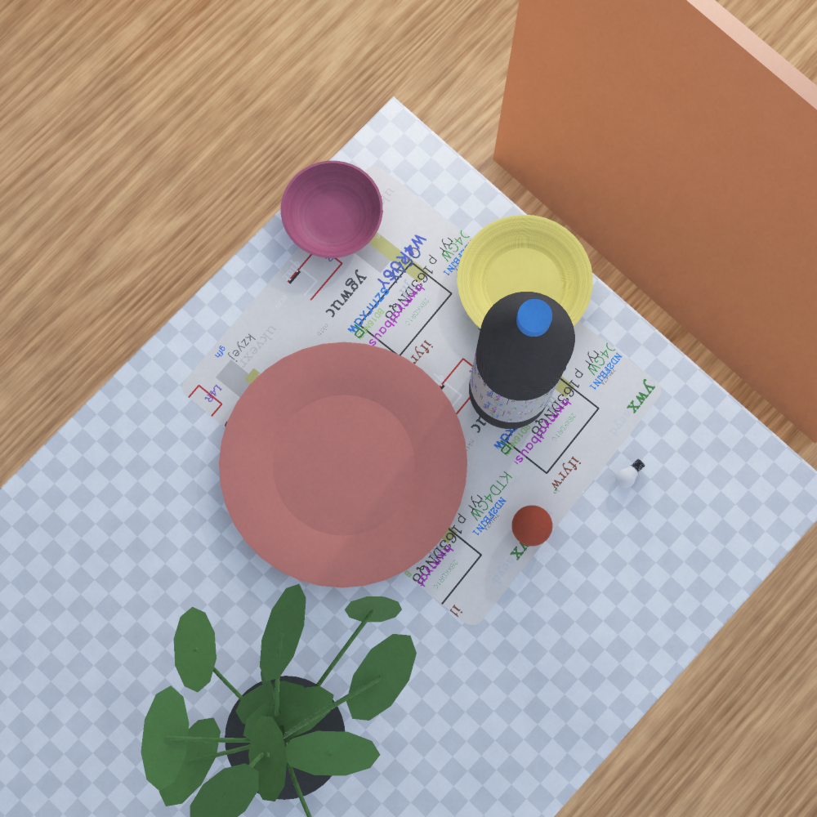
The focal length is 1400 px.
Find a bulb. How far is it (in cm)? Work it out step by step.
Position in the image: (629, 474)
Endpoints: (619, 485), (642, 461)
Apparent size = √((642 - 619)² + (485 - 461)²) = 33 px
True size ≈ 3.6 cm
Depth = focal length × true size / apparent size = 1400 × 3.6 / 33 = 152.7 cm
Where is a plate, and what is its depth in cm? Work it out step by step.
Position in the image: (343, 464)
Endpoints: (219, 464), (466, 464)
Apparent size = 466 - 219 = 247 px
True size ≈ 26.3 cm
Depth = focal length × true size / apparent size = 1400 × 26.3 / 247 = 149.1 cm
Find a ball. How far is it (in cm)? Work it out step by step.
Position in the image: (532, 525)
Endpoints: (513, 516), (550, 534)
Apparent size = √((550 - 513)² + (534 - 516)²) = 41 px
True size ≈ 4.2 cm
Depth = focal length × true size / apparent size = 1400 × 4.2 / 41 = 143.4 cm
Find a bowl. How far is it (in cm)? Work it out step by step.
Position in the image: (332, 209)
Endpoints: (281, 209), (382, 209)
Apparent size = 382 - 281 = 101 px
True size ≈ 11.1 cm
Depth = focal length × true size / apparent size = 1400 × 11.1 / 101 = 153.9 cm
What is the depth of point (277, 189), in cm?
225.4
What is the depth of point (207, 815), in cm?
114.1
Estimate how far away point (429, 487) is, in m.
1.488
